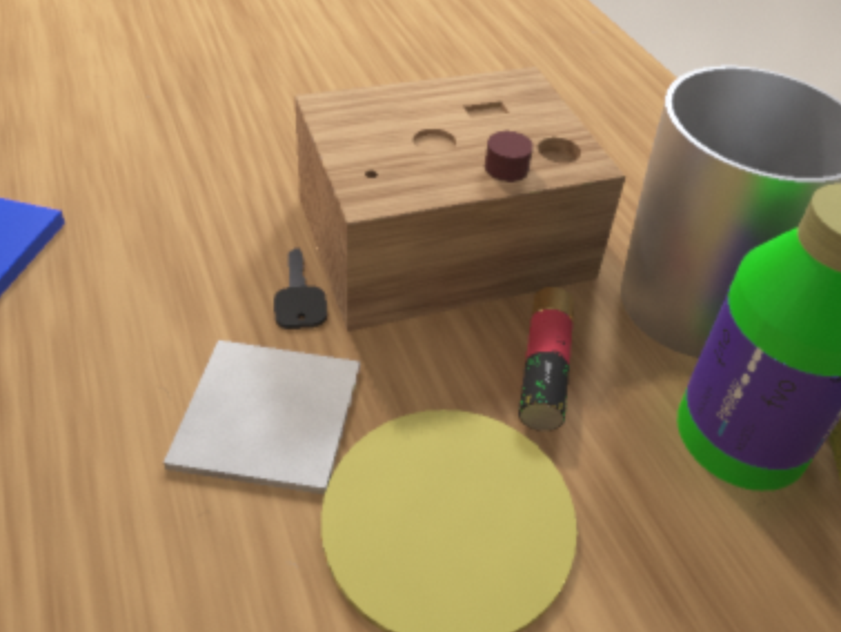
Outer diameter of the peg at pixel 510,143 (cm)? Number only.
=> 2
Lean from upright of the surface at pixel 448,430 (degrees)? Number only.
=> 90
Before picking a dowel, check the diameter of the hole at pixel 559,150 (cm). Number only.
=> 2
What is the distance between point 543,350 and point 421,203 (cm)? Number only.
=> 8
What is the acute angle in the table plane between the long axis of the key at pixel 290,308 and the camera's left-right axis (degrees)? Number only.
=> 81
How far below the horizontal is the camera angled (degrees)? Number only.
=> 47
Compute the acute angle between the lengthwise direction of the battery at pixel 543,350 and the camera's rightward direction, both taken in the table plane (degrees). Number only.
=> 79
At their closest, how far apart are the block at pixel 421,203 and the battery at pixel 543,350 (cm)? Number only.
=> 1
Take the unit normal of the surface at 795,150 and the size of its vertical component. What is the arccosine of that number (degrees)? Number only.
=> 88
